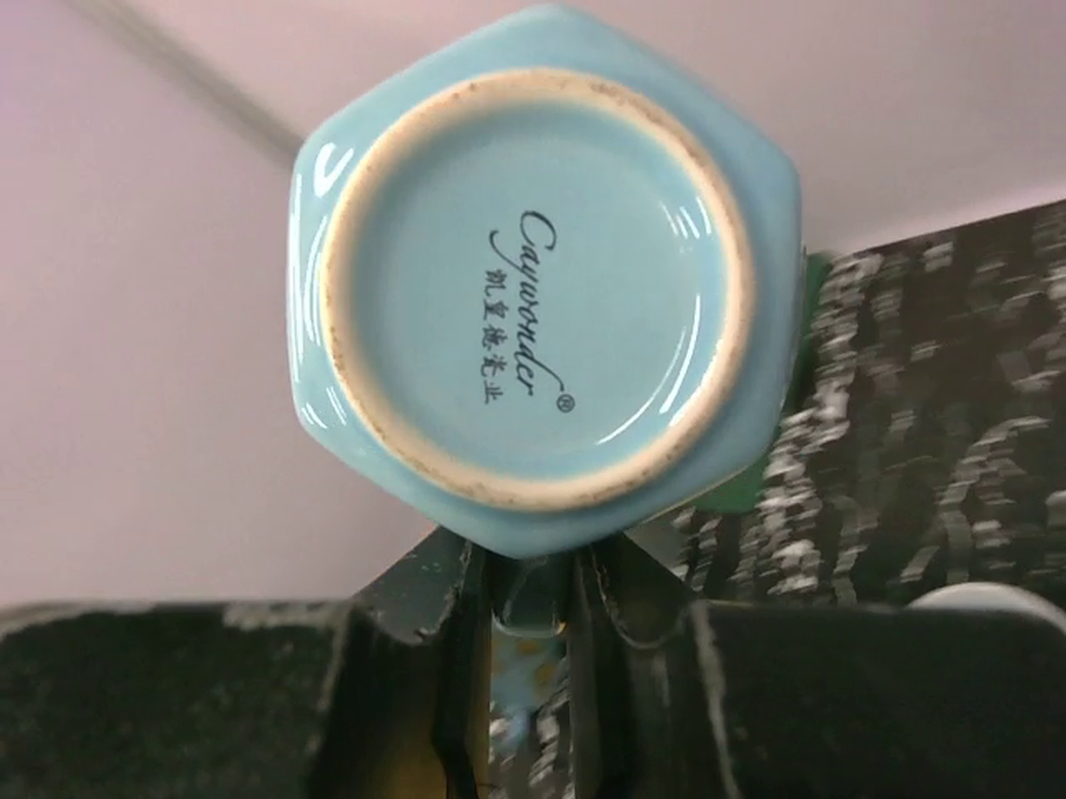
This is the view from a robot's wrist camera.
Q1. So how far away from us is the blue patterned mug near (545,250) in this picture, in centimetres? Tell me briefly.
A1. Measured from the camera, the blue patterned mug near (545,250) is 7.5 cm away.

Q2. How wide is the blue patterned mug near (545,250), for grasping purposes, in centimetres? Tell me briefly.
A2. To grasp the blue patterned mug near (545,250), the gripper must open about 6.8 cm.

